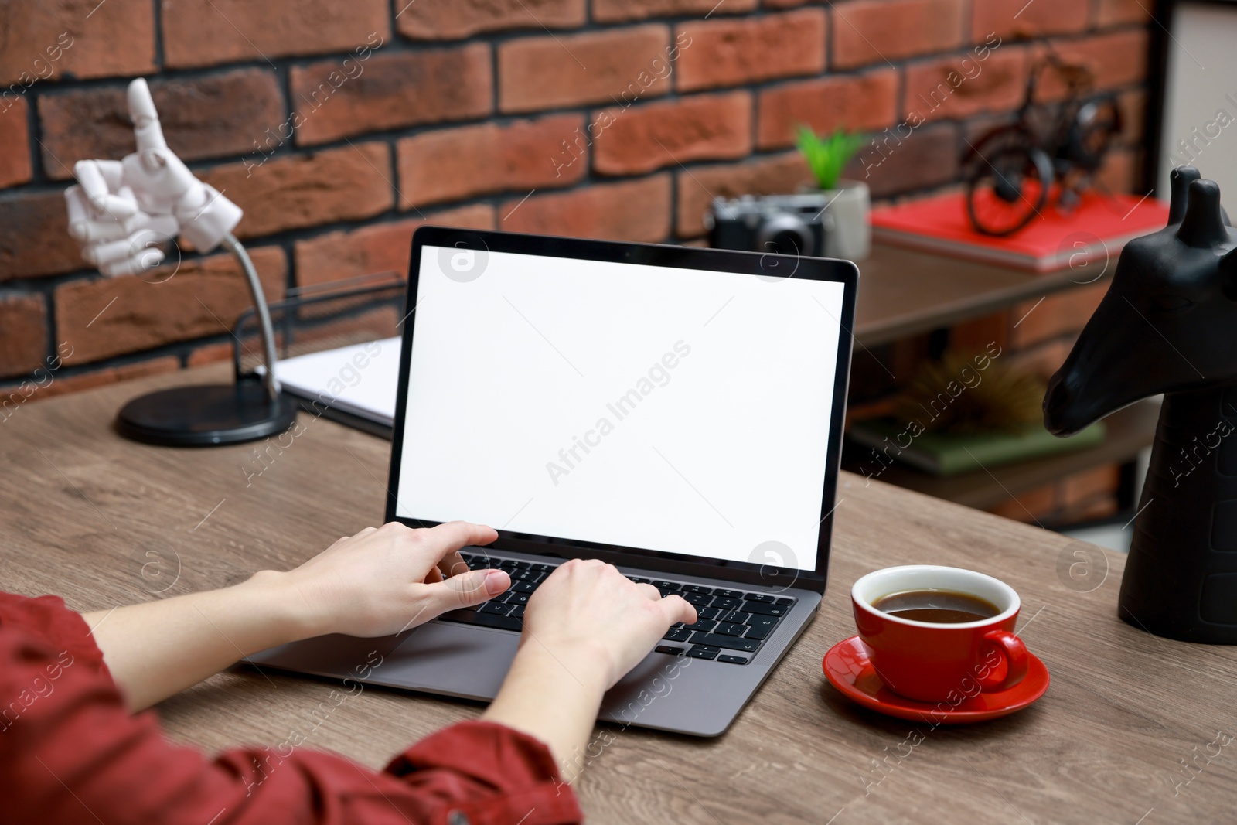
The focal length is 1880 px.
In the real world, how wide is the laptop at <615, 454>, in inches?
Just about 13.0in.
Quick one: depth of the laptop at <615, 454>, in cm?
Depth: 116.8cm.
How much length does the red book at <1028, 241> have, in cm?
Looks like 30.0cm.
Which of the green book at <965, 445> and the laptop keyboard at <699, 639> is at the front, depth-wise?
Going with the laptop keyboard.
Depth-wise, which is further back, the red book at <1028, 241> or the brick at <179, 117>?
The red book lies farther out.
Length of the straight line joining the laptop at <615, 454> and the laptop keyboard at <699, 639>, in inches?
Close to 5.6in.
